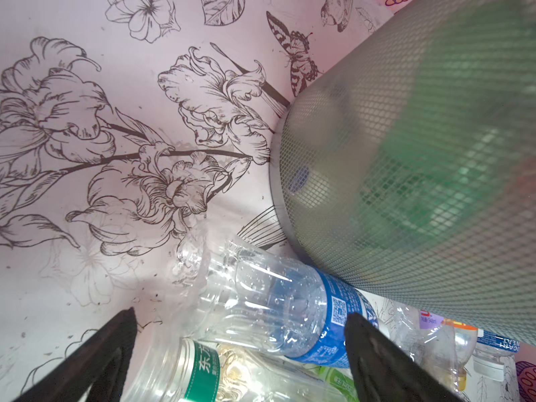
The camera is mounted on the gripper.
1. How far left or right of the fingertips is the blue label at <346, 302>?
A) 7.8cm left
B) 7.8cm right
B
2. What's the camera's distance to the blue label at <346, 302>?
A) 27.2cm
B) 16.6cm
B
